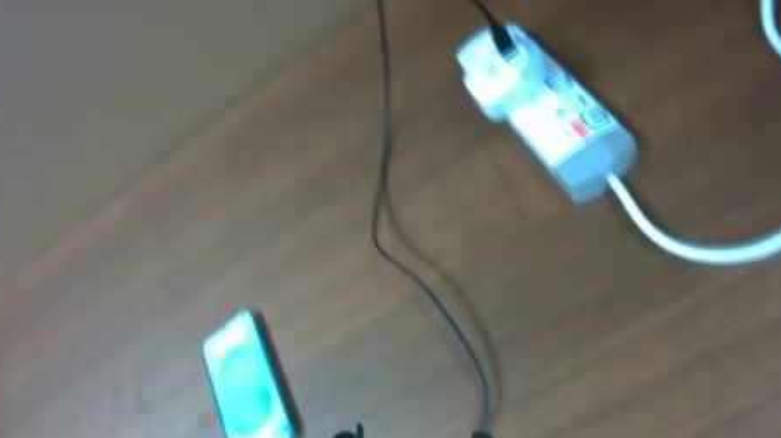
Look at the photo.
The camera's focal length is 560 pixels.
Q1. Distance of the phone at (255,418) relative to the white adapter at (525,90)? Measure in centimeters.
A1. Roughly 38.1 centimetres in a straight line.

Q2. the white adapter at (525,90) broader than 5 centimetres
Yes or no?
A2. yes

